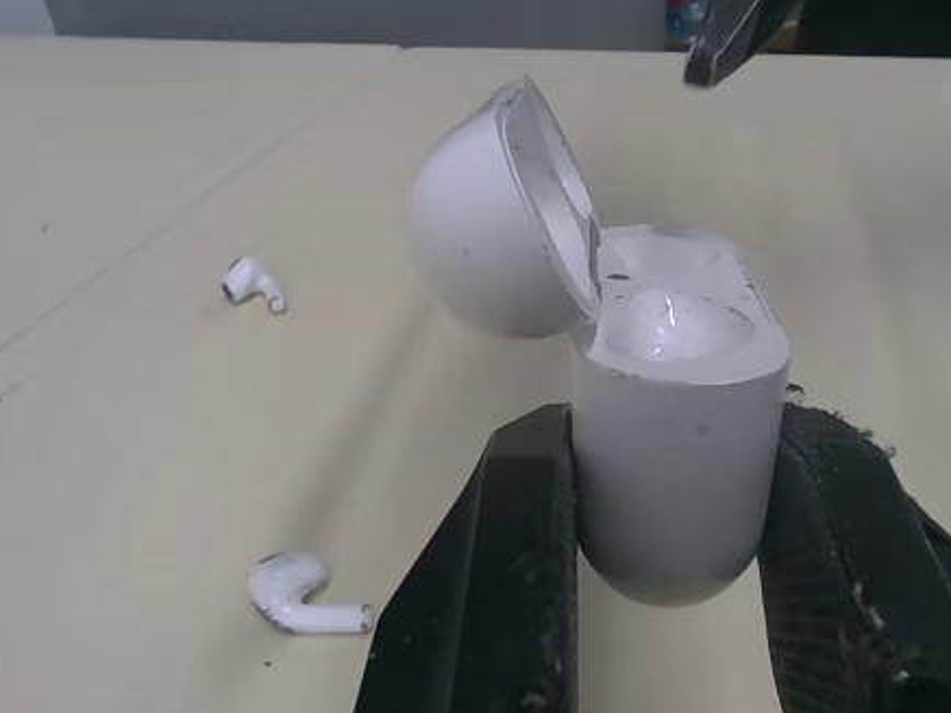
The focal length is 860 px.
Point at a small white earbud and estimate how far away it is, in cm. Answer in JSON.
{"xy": [249, 279], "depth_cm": 30.6}
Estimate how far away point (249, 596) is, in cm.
20.1
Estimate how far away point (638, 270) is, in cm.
8.5
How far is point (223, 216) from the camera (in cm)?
36.8
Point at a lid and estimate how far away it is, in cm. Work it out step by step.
Pixel: (503, 229)
Opposite edges: (460, 124), (550, 334)
Size in the image = √((550 − 460)² + (334 − 124)²) = 228 px
Physical size ≈ 2.1 cm
Depth = focal length × physical size ÷ size in the image = 860 × 2.1 ÷ 228 = 7.9 cm
